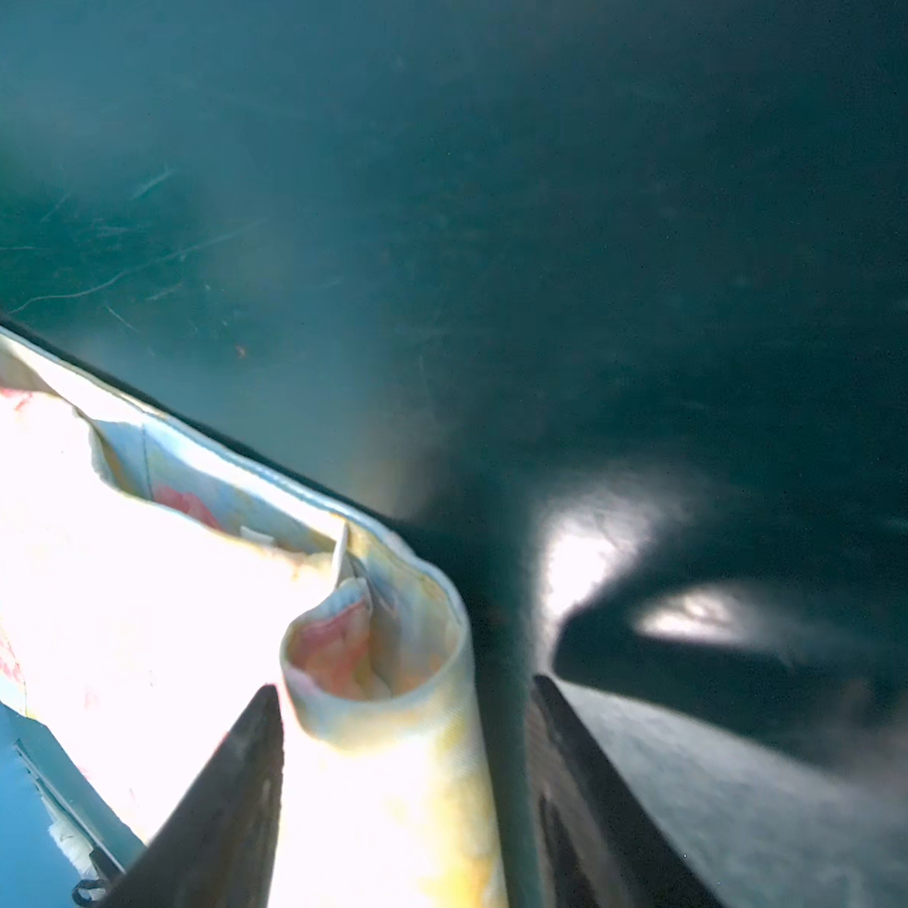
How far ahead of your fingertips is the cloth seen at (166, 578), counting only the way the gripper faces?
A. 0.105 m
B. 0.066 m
B.

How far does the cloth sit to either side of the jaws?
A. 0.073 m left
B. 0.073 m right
A.

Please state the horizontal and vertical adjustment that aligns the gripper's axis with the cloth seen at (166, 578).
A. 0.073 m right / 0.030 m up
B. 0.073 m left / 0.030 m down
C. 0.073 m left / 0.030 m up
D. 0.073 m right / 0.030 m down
B.

